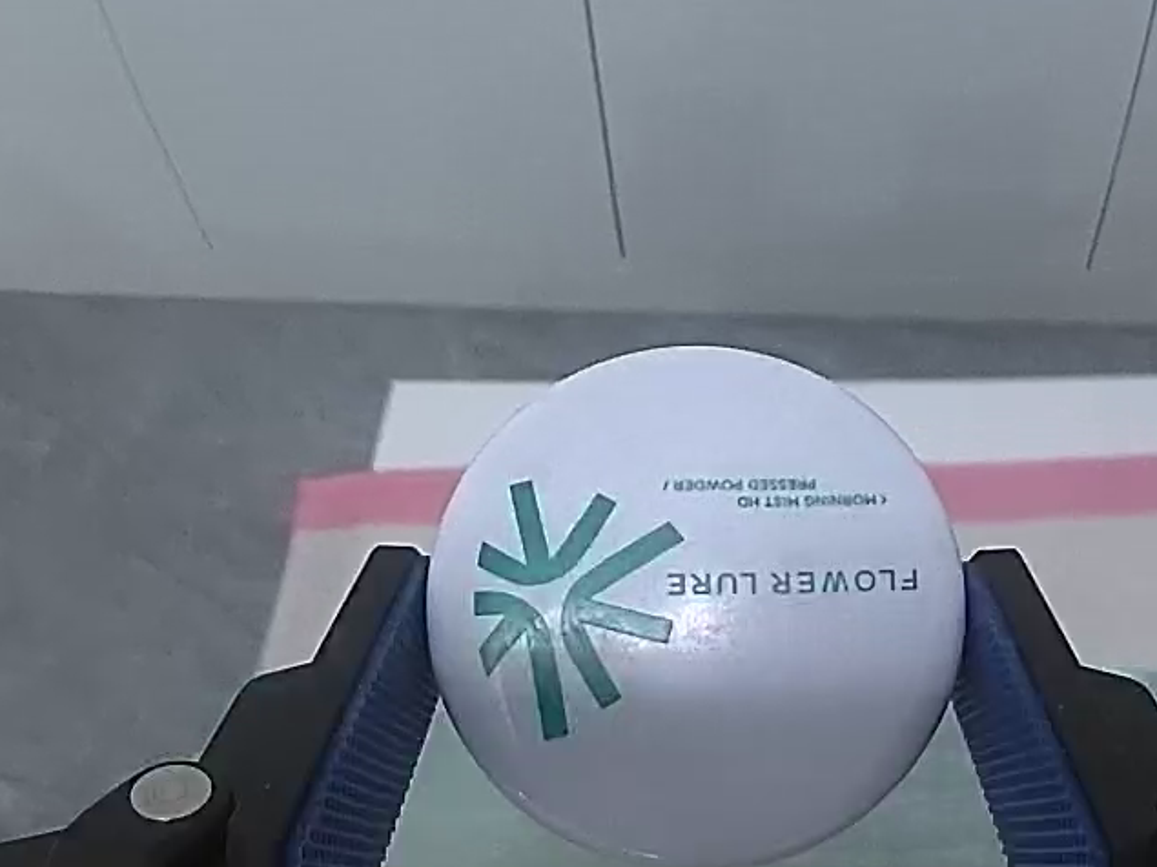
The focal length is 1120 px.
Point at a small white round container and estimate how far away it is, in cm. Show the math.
Position in the image: (698, 603)
Opposite edges: (433, 553), (957, 657)
Span in pixels = sqrt((957 - 433)^2 + (657 - 553)^2) = 534 px
Real span ≈ 5.6 cm
Depth = focal length * real span / span in pixels = 1120 * 5.6 / 534 = 11.7 cm
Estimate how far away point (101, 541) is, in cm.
102.6
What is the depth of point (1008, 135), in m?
0.96
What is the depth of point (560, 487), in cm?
11.5
